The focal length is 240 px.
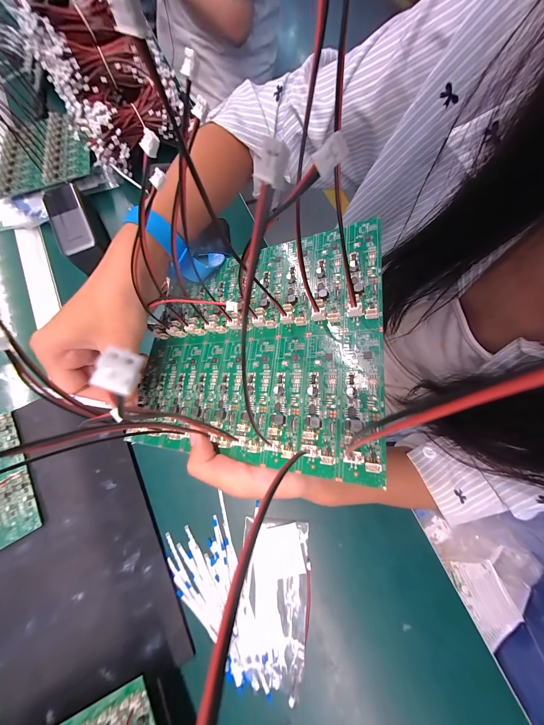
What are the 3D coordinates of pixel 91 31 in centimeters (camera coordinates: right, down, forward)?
(-27.9, -51.2, 36.4)

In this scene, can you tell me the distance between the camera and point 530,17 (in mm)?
130

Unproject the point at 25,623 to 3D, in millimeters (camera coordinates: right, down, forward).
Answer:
(-287, 304, 273)

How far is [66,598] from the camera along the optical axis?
27.7 cm

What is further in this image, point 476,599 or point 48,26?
point 476,599

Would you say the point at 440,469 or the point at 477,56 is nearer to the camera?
the point at 477,56

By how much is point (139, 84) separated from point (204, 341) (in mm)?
516

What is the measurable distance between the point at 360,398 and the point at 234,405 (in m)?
0.083

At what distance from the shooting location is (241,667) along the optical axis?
0.846ft

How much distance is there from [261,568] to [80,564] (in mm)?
218

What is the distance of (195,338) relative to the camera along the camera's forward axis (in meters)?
0.203

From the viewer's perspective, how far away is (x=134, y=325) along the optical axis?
0.545 feet

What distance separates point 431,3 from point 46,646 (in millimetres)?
664

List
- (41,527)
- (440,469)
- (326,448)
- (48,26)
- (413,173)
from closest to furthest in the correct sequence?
(326,448), (413,173), (440,469), (41,527), (48,26)

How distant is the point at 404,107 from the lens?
181 millimetres

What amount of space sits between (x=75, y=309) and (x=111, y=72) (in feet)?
1.615

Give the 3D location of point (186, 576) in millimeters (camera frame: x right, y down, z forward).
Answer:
(-104, 262, 288)

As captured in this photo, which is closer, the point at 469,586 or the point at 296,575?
the point at 296,575

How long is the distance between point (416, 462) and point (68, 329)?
0.317 metres

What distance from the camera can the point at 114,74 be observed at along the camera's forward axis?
1.232 ft

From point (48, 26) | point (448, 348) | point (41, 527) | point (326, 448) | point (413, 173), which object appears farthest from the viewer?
point (48, 26)

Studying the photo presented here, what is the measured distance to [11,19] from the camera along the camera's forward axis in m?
0.396

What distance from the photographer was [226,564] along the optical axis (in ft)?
0.939
